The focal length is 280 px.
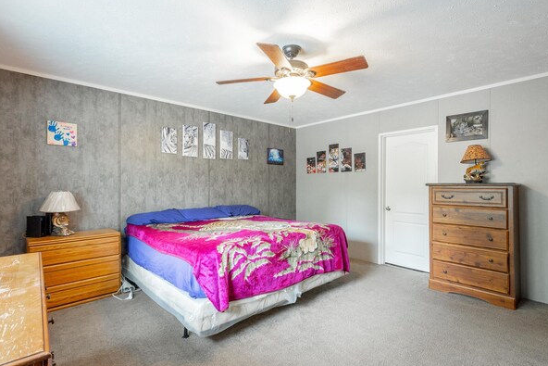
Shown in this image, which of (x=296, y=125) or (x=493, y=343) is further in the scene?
(x=296, y=125)

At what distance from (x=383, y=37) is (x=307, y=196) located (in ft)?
11.5

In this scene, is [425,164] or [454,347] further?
[425,164]

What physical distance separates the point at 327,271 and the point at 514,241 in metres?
1.87

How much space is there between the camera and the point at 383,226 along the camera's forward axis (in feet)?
14.4

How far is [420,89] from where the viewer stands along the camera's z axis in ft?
11.4

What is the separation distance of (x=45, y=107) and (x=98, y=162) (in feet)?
2.48

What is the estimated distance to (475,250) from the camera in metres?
2.93

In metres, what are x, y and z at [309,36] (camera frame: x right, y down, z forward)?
(0.28, -1.15, 2.24)

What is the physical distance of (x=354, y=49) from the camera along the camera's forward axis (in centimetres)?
245

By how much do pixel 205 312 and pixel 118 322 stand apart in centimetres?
102

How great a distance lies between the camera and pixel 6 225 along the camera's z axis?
114 inches

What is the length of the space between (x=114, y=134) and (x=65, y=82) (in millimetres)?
725

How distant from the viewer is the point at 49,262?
8.95 feet

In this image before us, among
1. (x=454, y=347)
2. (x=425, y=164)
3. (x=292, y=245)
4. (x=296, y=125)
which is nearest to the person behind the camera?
(x=454, y=347)

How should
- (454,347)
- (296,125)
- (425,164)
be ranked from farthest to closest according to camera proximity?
(296,125) → (425,164) → (454,347)

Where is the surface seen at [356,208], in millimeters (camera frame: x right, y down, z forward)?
(1381, 433, 4654)

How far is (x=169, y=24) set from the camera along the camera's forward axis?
2.11 meters

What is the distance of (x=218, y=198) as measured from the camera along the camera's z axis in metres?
4.54

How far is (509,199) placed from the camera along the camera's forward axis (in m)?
2.73

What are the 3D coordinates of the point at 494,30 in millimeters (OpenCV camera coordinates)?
(1677, -1158, 2130)

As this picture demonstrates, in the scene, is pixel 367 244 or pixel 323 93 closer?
pixel 323 93

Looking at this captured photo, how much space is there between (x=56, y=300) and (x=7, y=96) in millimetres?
2114
